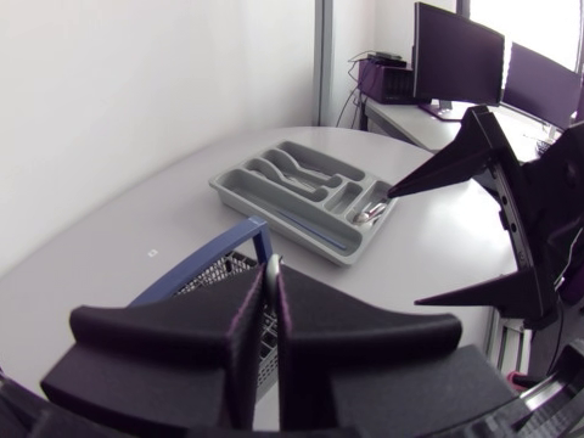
Point x=370, y=74 and point x=260, y=96 differ in depth, and the closer of them is point x=260, y=96.
The distance from point x=288, y=95 to point x=437, y=23 is 0.774 m.
The distance from point x=146, y=46 to point x=260, y=96 is 0.527 m.
From the viewpoint of this photo, point x=437, y=23 is 0.850 m away.
